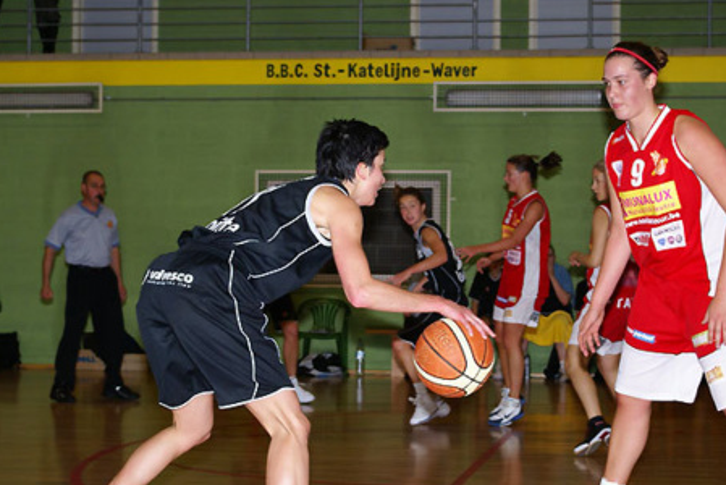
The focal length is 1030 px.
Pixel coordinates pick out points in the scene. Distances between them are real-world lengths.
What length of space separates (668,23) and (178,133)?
264 inches

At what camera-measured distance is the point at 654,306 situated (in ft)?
13.9

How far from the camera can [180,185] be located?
13.0m

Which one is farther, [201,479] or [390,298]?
[201,479]

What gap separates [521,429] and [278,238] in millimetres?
4869

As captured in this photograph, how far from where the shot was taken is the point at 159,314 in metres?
3.62

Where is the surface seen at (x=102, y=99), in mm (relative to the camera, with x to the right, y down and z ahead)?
(-3306, -1817, 13035)

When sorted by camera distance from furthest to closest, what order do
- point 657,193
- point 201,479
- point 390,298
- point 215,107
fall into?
1. point 215,107
2. point 201,479
3. point 657,193
4. point 390,298

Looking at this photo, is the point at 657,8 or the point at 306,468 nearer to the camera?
the point at 306,468

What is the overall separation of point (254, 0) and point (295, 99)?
8.08ft

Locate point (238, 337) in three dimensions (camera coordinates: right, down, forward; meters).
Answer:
(-0.42, 0.32, 3.45)

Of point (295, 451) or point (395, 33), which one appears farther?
point (395, 33)

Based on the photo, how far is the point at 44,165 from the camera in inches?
517

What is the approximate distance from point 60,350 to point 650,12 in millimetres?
9081

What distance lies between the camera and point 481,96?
12574mm

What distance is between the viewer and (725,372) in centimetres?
403

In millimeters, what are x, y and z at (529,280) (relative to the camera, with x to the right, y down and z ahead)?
(1255, 287, 7777)

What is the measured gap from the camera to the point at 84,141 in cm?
1312

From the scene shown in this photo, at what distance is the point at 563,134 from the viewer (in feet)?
41.1

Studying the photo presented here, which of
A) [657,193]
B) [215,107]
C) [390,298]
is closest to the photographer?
[390,298]

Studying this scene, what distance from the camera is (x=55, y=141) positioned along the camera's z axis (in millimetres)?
13143

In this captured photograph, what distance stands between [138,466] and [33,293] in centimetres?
997

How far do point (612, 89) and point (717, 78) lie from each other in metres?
8.75
